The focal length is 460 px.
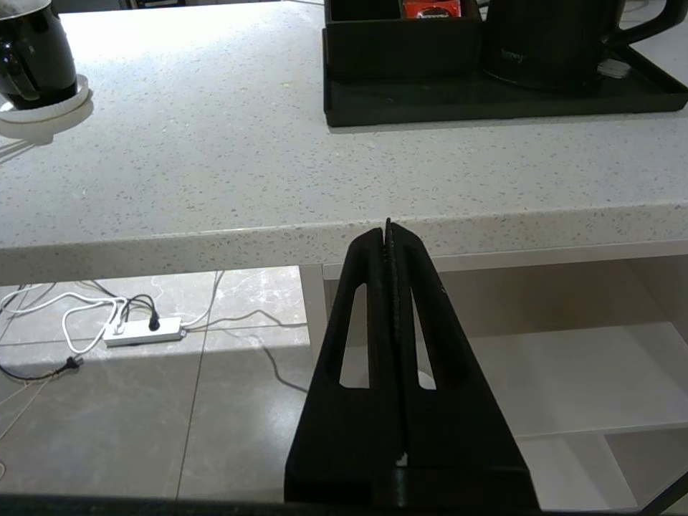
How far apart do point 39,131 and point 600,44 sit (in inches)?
21.07

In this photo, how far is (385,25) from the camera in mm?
460

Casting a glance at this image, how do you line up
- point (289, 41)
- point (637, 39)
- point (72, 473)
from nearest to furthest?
point (637, 39)
point (289, 41)
point (72, 473)

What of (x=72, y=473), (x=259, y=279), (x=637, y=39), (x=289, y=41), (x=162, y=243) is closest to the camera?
(x=162, y=243)

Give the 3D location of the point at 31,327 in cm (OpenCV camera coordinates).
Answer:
(-89.9, 19.9, 131.8)

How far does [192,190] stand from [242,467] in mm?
860

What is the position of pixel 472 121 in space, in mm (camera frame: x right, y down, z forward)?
(114, -122, 410)

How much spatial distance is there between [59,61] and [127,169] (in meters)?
0.175

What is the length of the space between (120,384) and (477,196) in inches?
45.02

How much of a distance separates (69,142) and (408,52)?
33.7 cm

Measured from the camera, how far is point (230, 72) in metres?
0.502

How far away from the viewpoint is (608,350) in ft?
2.078

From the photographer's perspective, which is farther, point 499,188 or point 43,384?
point 43,384

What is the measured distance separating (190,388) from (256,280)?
1.238 ft

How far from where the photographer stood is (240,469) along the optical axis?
1028mm

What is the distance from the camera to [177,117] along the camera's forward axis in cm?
43.9

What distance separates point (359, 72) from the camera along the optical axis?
1.579 feet

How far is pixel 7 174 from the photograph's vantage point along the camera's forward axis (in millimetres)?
384

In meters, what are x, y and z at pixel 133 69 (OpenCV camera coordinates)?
(-0.237, -0.212, 0.516)

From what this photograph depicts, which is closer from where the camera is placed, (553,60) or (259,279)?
(553,60)

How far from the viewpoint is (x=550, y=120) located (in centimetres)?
40.7

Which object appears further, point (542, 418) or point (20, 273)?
point (542, 418)

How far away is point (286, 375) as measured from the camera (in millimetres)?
1178
